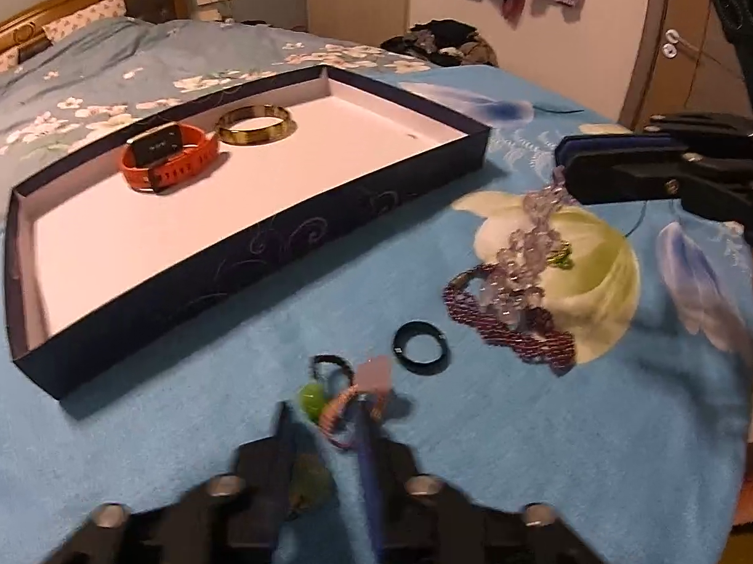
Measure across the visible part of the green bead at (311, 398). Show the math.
True size ≈ 1.4 cm
Edge pixels: (308, 382), (317, 422)
Size in pixels = √((317 − 308)² + (422 − 382)²) = 41 px
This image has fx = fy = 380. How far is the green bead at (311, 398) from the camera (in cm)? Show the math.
Depth = focal length × true size / size in pixels = 380 × 1.4 / 41 = 13.0 cm
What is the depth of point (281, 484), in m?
0.078
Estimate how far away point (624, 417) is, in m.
0.122
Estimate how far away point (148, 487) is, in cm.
11.4
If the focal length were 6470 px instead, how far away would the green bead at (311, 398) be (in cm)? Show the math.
Depth = focal length × true size / size in pixels = 6470 × 1.4 / 41 = 220.9 cm
